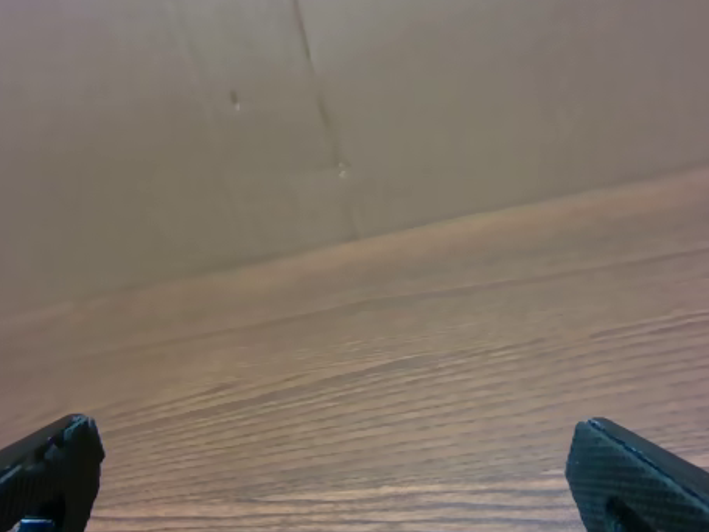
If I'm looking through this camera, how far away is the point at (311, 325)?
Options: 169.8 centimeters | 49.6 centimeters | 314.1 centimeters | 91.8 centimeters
49.6 centimeters
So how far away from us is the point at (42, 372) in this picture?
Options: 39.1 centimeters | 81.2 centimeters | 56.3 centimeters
56.3 centimeters
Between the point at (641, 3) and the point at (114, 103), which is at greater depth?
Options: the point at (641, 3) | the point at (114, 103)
the point at (114, 103)
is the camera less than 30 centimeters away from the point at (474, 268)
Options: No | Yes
No
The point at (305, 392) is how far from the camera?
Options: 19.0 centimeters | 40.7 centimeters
40.7 centimeters
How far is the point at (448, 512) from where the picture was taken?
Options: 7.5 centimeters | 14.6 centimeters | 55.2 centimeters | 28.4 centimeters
28.4 centimeters
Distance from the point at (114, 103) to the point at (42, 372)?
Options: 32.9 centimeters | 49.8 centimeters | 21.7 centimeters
32.9 centimeters
